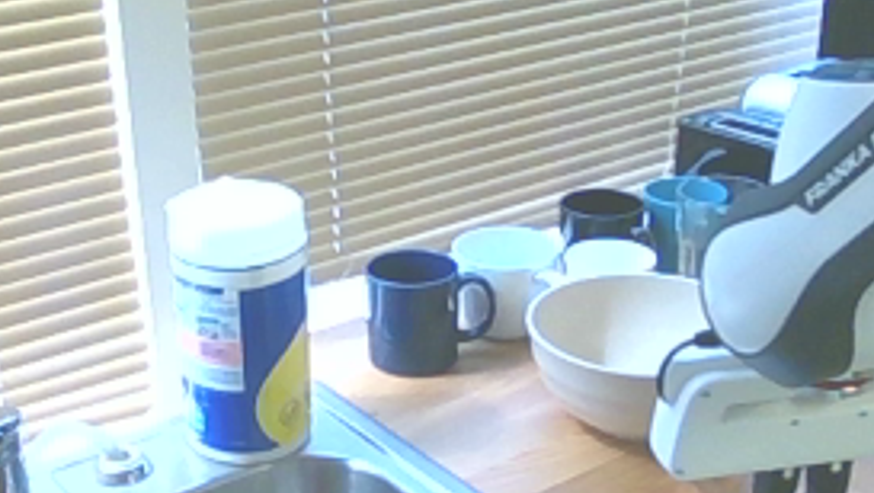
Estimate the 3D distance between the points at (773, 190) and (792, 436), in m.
0.237
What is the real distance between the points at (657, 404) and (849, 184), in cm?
25.3
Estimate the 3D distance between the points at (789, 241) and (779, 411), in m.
0.218
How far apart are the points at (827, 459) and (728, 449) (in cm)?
6.7
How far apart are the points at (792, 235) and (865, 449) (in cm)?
27.0
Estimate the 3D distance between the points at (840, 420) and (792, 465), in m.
0.039
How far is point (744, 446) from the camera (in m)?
0.761
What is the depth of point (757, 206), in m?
0.593
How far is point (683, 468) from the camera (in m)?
0.762
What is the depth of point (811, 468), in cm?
78.9
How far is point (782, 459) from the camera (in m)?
0.769
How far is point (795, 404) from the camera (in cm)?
75.6
